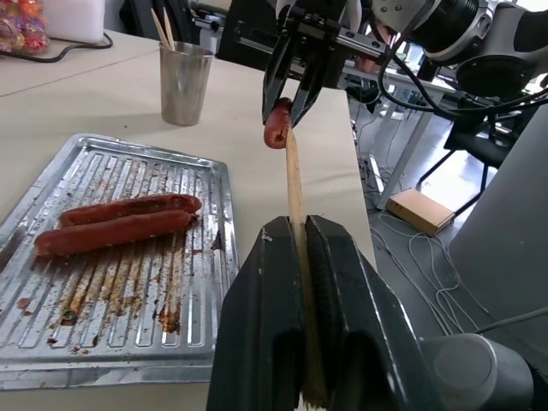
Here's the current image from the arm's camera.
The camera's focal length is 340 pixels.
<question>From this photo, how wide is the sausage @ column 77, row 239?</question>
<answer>0.015 m</answer>
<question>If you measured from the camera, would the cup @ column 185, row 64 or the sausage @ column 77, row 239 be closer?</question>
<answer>the sausage</answer>
